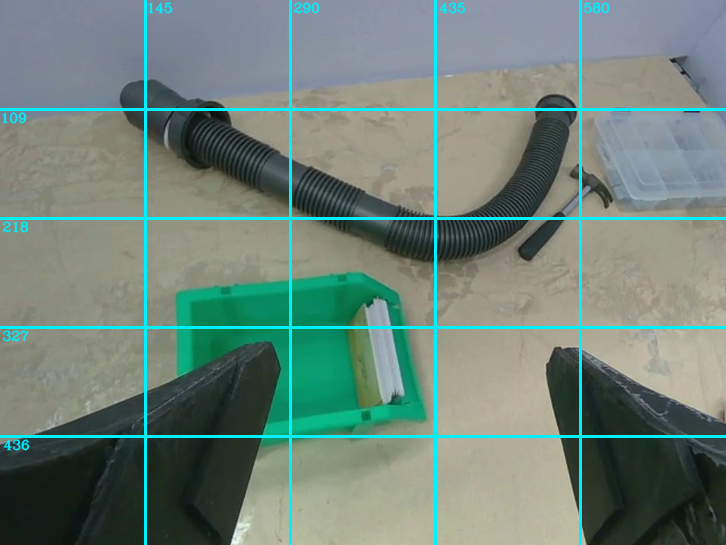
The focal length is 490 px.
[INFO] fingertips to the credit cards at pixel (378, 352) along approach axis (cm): 13.8
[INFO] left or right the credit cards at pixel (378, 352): left
